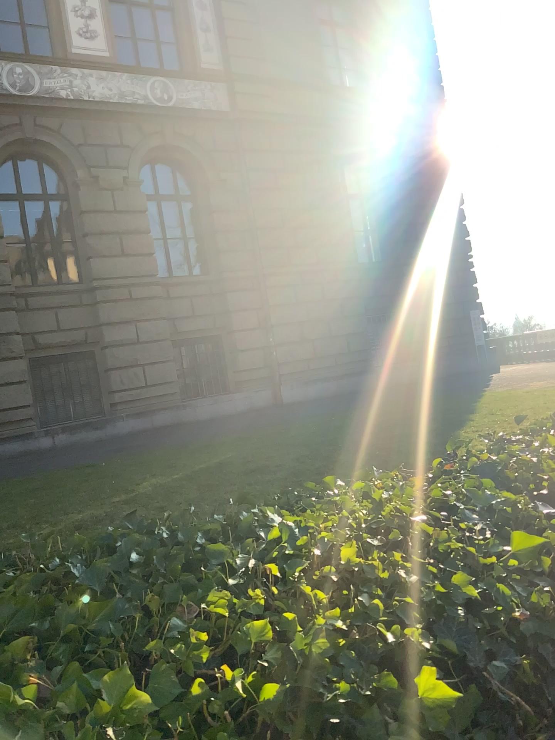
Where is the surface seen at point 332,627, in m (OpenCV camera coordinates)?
(0.08, 0.37, 0.87)

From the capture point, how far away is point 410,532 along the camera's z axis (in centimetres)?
117

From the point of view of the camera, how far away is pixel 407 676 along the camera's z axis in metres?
0.85

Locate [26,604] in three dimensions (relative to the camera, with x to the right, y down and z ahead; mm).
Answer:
(-381, 369, 936)

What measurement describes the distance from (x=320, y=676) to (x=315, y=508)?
1.59 ft

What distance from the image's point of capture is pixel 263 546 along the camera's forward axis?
110cm

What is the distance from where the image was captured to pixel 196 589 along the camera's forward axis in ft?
3.13

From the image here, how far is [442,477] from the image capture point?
1.54m

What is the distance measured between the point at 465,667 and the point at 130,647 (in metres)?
0.46

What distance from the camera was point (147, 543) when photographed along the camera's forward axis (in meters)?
1.10

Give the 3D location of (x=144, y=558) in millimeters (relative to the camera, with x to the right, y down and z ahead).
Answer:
(-224, 333, 1044)

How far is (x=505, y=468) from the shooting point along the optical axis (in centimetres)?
156

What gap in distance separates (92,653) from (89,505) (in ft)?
13.6

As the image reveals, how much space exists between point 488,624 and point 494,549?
0.19m

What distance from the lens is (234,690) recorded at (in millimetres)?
774

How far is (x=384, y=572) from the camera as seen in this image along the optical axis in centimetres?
102
